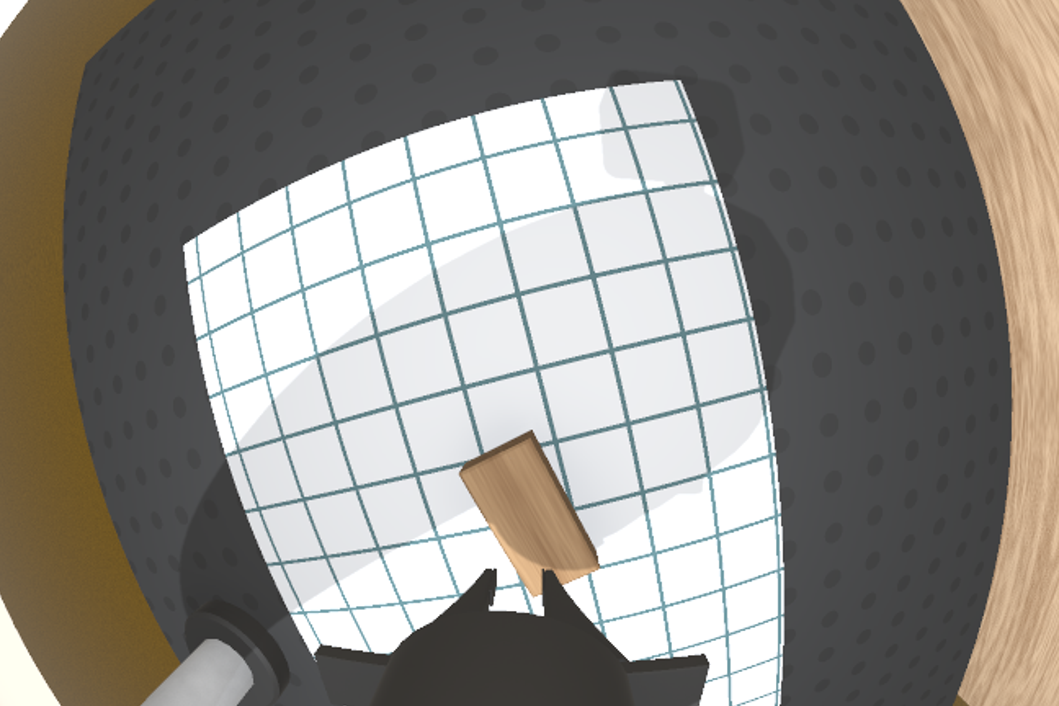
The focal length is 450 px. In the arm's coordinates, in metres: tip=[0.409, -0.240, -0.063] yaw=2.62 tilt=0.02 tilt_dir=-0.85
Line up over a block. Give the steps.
Block: pixel (530, 512)
Going straight down, the gripper lands at: (523, 543)
Gap right in the picture ≈ 0.003 m
Gap up in the picture ≈ 0.017 m
Picture right, in the arm's axes = (cos(yaw), sin(yaw)) = (cos(2.62), sin(2.62)) = (-0.867, 0.498)
Picture up, in the arm's axes = (-sin(yaw), cos(yaw)) = (-0.498, -0.867)
Move = gap right × picture right + gap up × picture up = 0.003 × (-0.867, 0.498) + 0.017 × (-0.498, -0.867) = (-0.011, -0.013) m
Goal = tip + move = (0.409, -0.240) + (-0.011, -0.013) = (0.398, -0.253) m
Length of the move = √((-0.011)² + (-0.013)²) = 0.017 m
Lined up before the move (within 0.02 m)? 0.017 < 0.02, so yes
